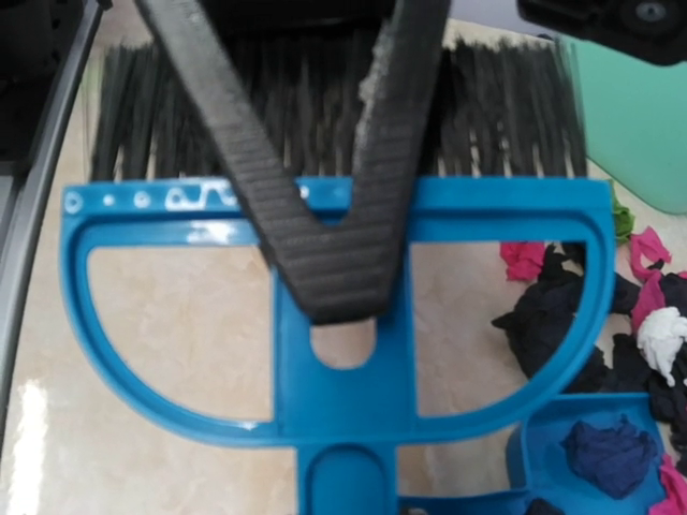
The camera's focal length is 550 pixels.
line length the blue brush at (x=344, y=402) to point (x=406, y=222) = 3.3 centimetres.
the blue brush at (x=344, y=402) camera depth = 9.5 centimetres.
farther from viewpoint point (x=572, y=411) vs point (x=494, y=417) = Point (x=572, y=411).
point-to-point distance point (x=249, y=455)–point (x=494, y=417) = 16.2 centimetres.
point-to-point distance point (x=379, y=216)–point (x=329, y=437) = 3.9 centimetres.
